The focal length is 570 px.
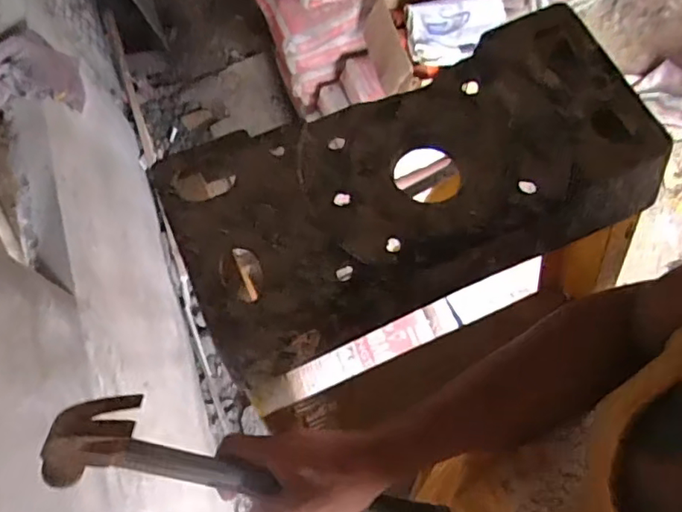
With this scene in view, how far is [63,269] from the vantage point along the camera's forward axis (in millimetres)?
1438

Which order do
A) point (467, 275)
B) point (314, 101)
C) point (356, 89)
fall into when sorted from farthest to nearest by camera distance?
point (314, 101)
point (356, 89)
point (467, 275)

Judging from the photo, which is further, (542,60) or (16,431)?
(16,431)

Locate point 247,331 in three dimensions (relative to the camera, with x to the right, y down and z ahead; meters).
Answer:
(-0.057, 0.046, 0.349)

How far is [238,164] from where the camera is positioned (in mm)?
384

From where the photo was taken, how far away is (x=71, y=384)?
1133 millimetres

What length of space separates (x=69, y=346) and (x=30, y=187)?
47.8cm

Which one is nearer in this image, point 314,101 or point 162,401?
point 162,401

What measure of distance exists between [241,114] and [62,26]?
2.865 feet

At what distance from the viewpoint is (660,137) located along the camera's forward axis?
0.372m

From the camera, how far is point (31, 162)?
5.194 ft

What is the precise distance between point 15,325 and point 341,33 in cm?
152.6

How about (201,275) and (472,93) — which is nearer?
(201,275)

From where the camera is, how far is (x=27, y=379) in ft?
3.309

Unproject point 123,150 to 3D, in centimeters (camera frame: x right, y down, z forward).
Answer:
(-94.4, -45.8, 246.1)

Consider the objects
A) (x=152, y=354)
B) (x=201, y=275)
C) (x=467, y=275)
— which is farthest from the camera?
(x=152, y=354)

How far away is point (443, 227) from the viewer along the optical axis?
0.374 metres

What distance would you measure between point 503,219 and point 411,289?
0.249 ft

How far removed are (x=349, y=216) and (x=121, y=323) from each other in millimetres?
1458

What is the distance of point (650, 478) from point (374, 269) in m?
0.182

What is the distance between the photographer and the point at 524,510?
35.5 cm

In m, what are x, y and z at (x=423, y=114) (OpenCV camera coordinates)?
(0.060, -0.102, 0.409)

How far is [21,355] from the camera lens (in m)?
1.032
